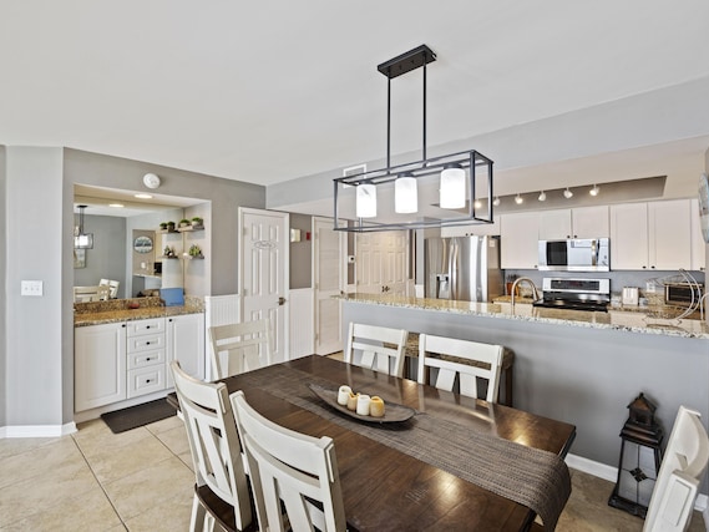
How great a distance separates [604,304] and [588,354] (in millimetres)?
2522

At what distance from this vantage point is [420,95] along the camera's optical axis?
6.97 feet

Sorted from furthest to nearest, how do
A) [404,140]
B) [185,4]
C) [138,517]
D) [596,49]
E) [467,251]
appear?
[467,251]
[404,140]
[138,517]
[596,49]
[185,4]

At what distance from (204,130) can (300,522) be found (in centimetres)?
258

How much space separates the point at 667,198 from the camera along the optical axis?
396 cm

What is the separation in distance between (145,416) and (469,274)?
162 inches

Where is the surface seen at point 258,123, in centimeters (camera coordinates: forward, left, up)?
(260, 67, 99)

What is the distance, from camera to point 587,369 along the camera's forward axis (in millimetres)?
2458

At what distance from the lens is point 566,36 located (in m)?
1.56

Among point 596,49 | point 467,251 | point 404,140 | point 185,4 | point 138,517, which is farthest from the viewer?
point 467,251

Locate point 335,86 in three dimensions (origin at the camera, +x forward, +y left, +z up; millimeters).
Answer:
(2033, 101, 982)

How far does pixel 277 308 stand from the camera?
188 inches

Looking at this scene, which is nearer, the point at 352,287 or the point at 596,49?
the point at 596,49

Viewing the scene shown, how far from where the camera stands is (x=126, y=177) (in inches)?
138

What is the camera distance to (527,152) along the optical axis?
98.0 inches

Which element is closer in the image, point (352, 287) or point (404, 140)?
point (404, 140)

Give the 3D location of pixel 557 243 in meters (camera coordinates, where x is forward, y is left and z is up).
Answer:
(4.68, -2.58, 0.28)

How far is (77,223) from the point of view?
167 inches

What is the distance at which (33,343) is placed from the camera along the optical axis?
311 centimetres

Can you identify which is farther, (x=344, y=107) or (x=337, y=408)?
(x=344, y=107)

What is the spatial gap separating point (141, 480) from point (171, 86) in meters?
2.47

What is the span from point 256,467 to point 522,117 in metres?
2.46

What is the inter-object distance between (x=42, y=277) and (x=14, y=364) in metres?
0.74
